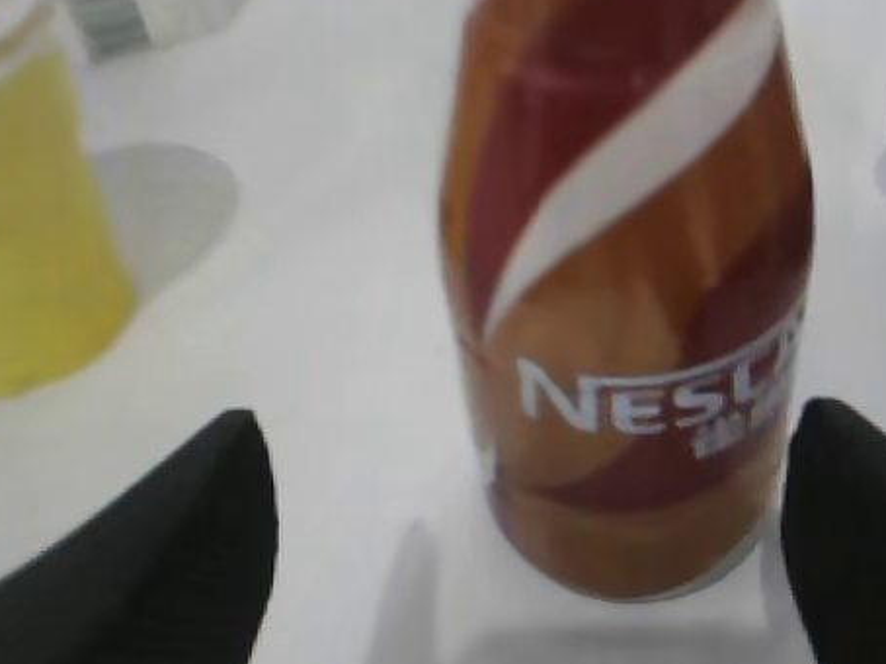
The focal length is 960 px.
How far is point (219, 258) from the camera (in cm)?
25.3
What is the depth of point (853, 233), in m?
0.239
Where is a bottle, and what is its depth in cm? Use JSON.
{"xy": [633, 241], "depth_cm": 10.8}
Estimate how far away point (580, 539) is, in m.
0.149
